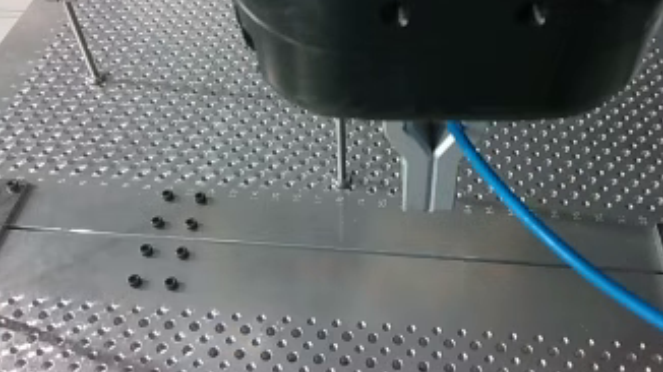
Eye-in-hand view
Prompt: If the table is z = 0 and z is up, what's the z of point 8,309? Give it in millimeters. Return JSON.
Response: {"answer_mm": 0}

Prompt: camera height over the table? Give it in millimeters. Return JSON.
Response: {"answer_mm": 453}

